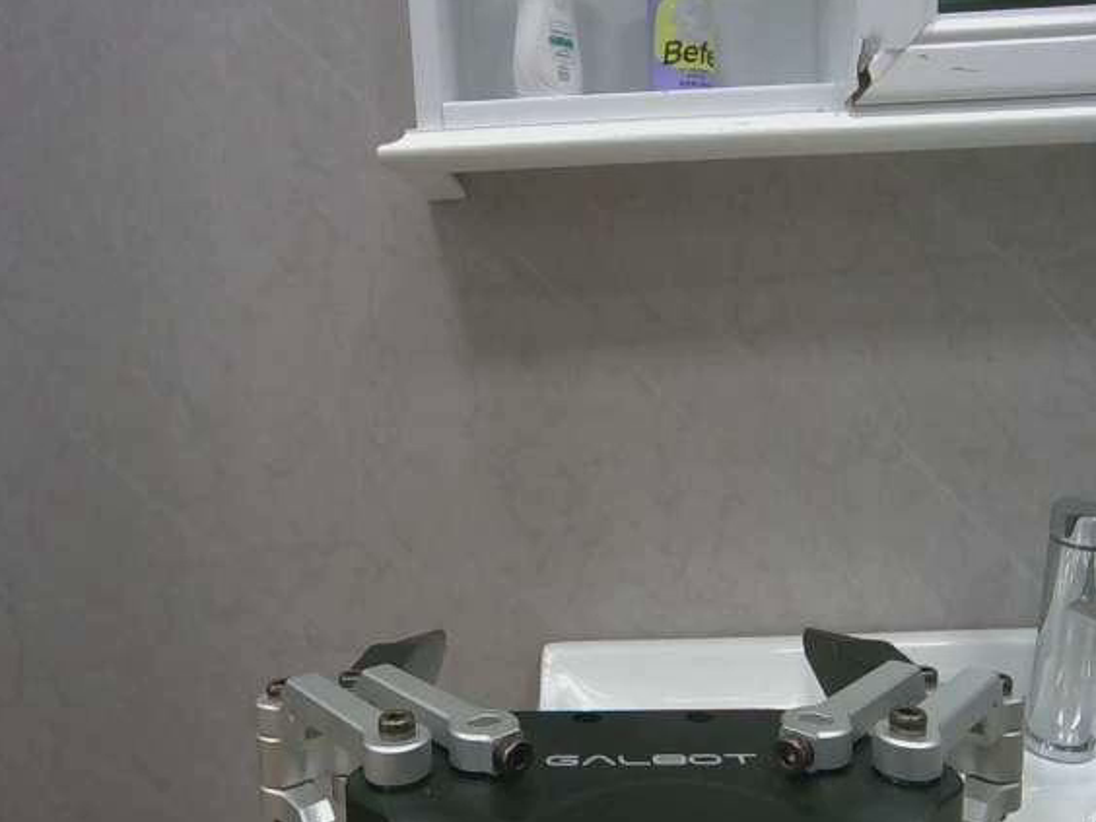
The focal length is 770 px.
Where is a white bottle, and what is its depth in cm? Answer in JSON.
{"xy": [547, 39], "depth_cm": 49.3}
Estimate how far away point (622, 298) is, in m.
0.600
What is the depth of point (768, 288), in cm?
59.4
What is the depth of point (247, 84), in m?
0.588
